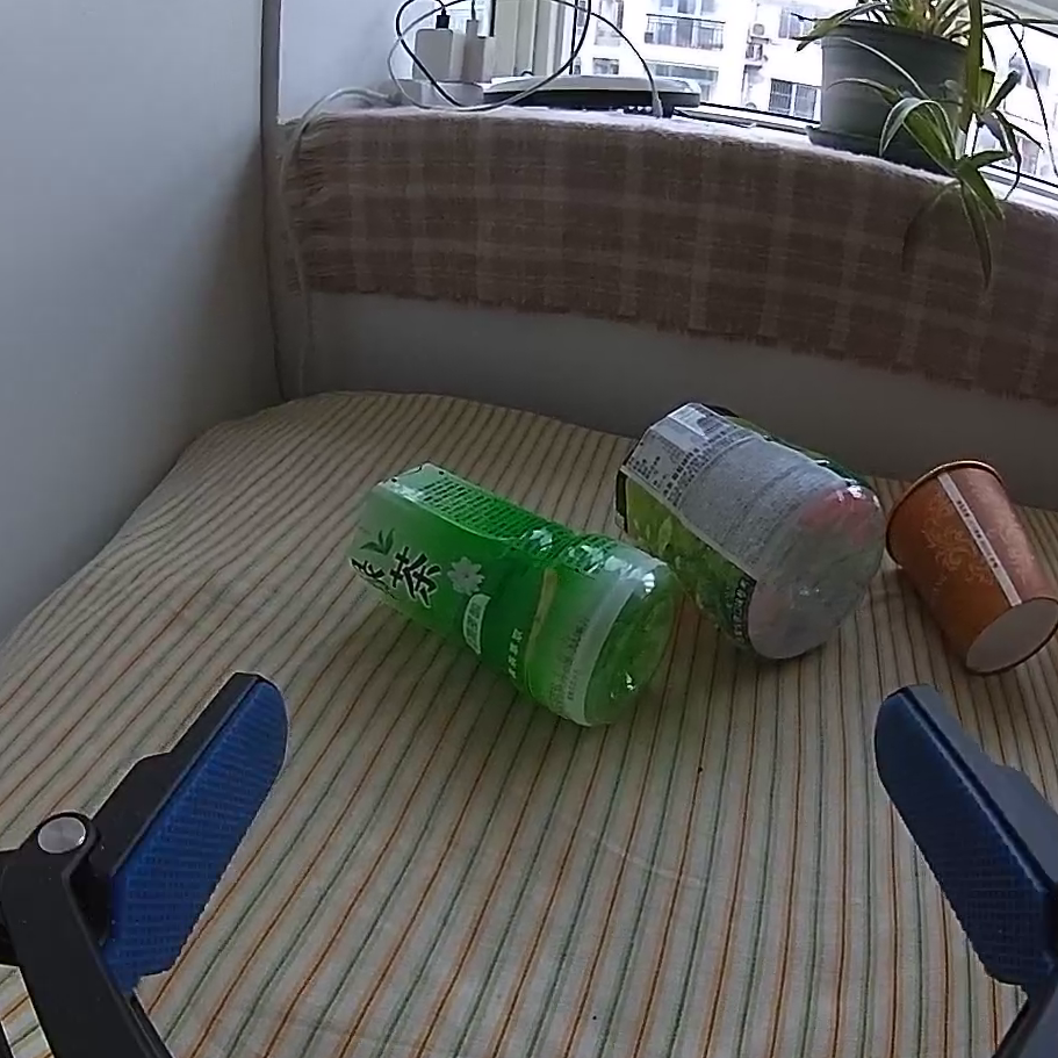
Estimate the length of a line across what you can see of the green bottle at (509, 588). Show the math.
Actual size ≈ 5.4 cm
Edge pixels: (479, 656), (540, 518)
Apparent size = √((540 − 479)² + (656 − 518)²) = 151 px
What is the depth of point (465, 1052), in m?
0.144
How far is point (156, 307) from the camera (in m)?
0.381
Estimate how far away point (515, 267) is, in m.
0.462
